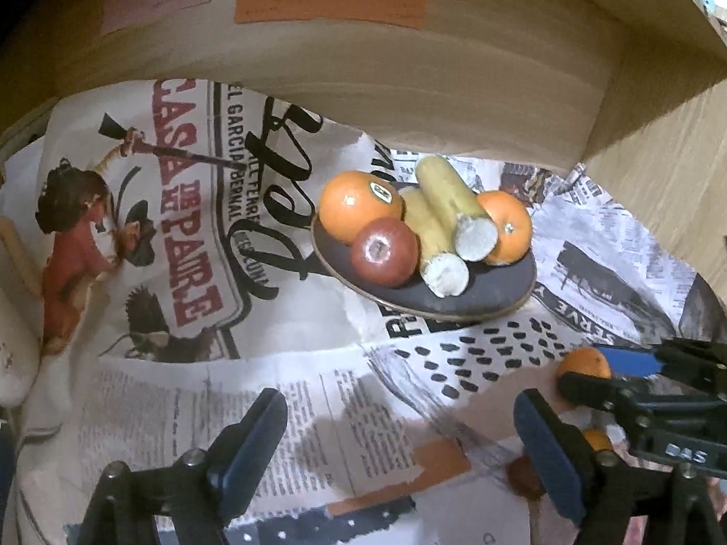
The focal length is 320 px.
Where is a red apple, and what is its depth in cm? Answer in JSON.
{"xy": [385, 249], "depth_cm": 20.3}
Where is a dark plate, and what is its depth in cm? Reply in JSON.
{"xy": [496, 291], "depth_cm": 24.4}
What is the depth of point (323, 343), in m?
0.197
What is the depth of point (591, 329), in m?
0.245
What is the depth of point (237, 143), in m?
0.210
